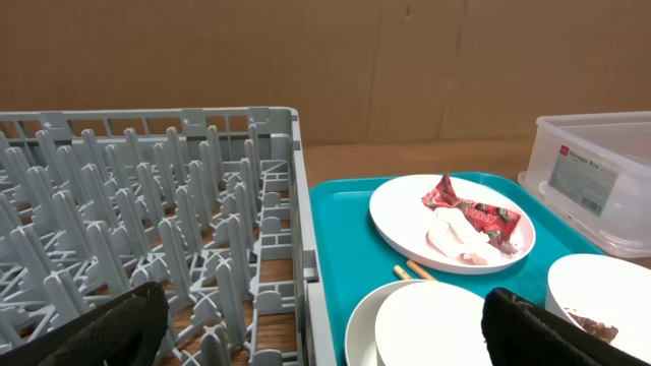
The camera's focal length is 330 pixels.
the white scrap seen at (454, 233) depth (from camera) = 14.2 in
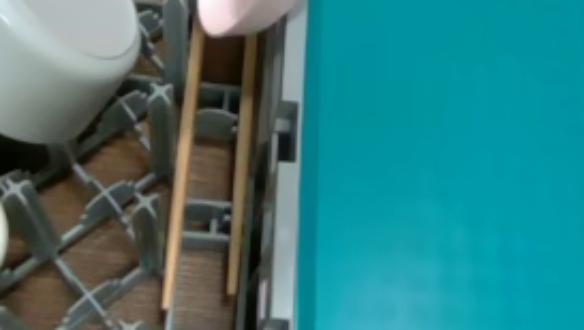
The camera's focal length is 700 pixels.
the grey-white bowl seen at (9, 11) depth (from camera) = 10.8 in
